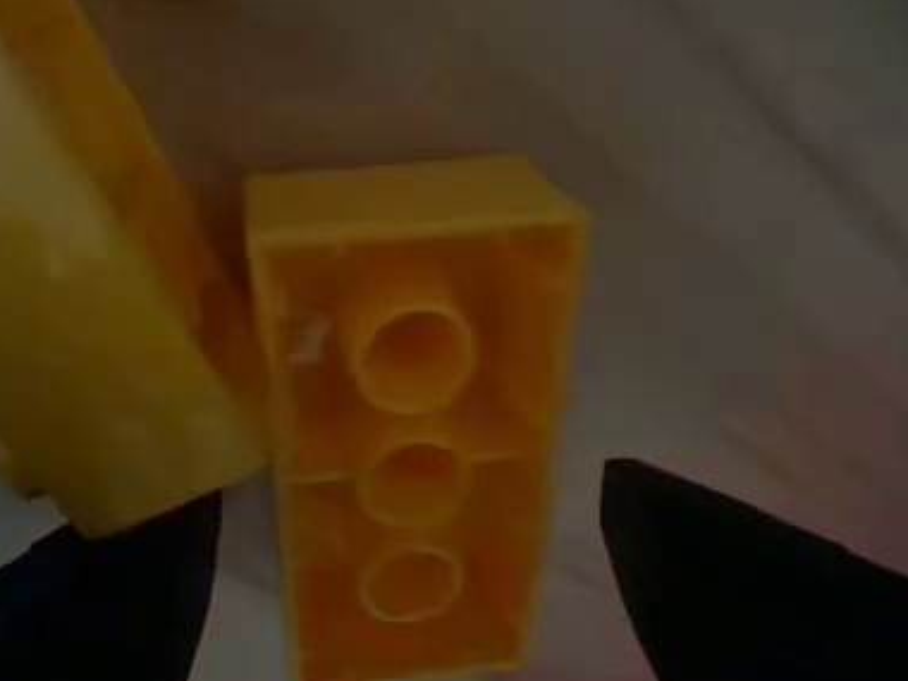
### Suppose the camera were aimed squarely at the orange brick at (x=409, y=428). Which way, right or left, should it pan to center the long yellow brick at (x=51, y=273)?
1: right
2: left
2

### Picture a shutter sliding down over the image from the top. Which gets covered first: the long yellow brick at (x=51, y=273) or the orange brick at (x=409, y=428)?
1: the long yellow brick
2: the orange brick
1

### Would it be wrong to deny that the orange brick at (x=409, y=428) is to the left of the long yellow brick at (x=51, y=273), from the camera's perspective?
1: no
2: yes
1

